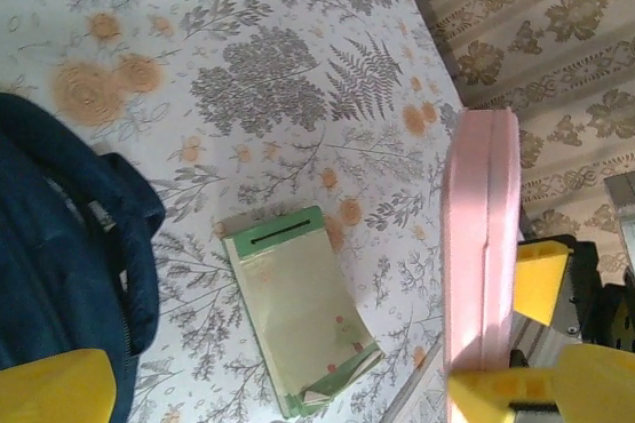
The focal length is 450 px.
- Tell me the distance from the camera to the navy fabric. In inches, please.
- From the lens, the navy fabric is about 8 inches away.
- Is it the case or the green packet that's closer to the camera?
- Between the green packet and the case, the nearer to the camera turns out to be the case.
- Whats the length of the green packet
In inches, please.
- From one end to the other, the green packet is roughly 5 inches.
